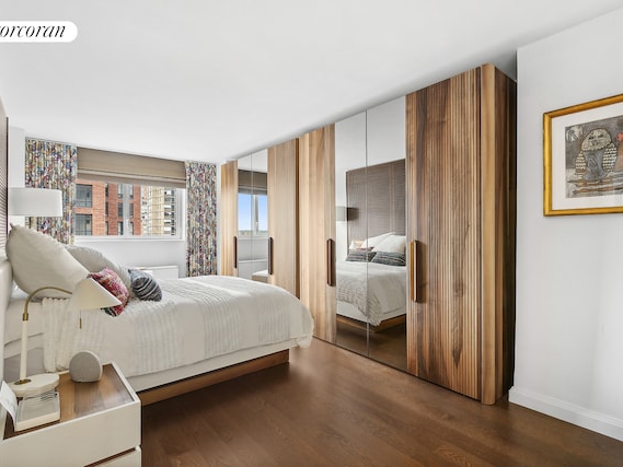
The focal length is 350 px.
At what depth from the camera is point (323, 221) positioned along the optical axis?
3.80 m

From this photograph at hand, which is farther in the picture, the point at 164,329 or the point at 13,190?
the point at 13,190

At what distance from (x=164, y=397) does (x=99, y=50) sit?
2462 millimetres

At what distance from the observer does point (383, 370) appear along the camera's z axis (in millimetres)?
3022

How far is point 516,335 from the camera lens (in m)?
2.45

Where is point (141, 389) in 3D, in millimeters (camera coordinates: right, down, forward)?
(-1107, 1022, 2263)

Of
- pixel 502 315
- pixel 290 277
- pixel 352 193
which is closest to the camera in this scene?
pixel 502 315

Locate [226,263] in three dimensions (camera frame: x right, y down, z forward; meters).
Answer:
(-1.40, 0.49, 5.72)

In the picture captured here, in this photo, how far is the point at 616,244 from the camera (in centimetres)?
203

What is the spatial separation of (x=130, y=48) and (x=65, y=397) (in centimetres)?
217

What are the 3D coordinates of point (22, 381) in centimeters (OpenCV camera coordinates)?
(-132, 68, 158)

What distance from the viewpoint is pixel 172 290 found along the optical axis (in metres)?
3.05

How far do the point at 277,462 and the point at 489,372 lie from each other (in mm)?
1542

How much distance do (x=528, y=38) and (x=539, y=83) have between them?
0.98 ft

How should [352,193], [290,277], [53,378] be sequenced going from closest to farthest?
[53,378], [352,193], [290,277]

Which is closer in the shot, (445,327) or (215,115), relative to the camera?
(445,327)

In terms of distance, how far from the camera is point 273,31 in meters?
2.20

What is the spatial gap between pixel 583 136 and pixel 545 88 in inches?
16.4

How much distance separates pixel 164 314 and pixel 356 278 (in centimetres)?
180

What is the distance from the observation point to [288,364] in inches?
123

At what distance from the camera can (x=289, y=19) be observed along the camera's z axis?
2.08 metres

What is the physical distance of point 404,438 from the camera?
2.01 metres
